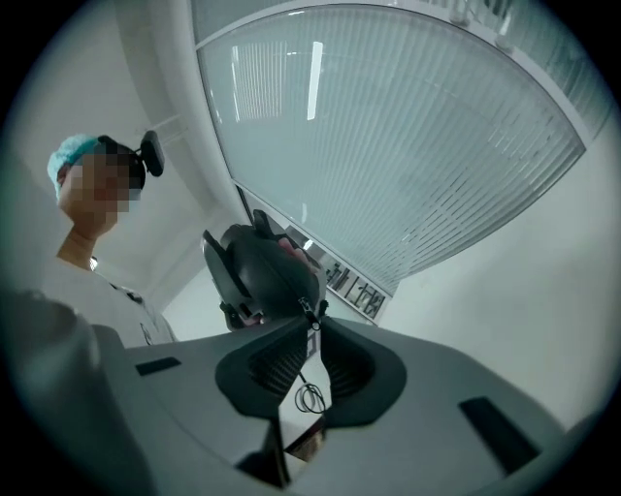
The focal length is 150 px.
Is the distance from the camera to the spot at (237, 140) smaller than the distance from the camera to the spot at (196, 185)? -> Yes
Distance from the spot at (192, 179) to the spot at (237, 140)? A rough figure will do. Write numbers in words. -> One hundred sixty centimetres
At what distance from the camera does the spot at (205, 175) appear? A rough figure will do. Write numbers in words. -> One hundred seventy-six centimetres
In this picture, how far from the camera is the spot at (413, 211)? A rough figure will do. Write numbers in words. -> Forty-four centimetres
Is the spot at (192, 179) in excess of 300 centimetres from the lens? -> No
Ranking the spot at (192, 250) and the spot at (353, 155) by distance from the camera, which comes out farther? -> The spot at (192, 250)
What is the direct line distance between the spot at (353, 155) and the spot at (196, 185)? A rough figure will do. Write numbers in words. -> Two hundred forty-three centimetres
